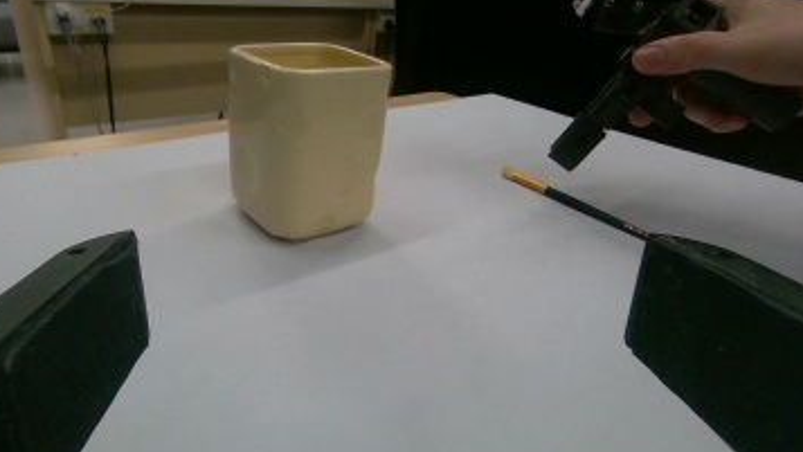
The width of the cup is 9.9 centimeters.
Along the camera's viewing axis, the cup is 28.3 centimeters out.
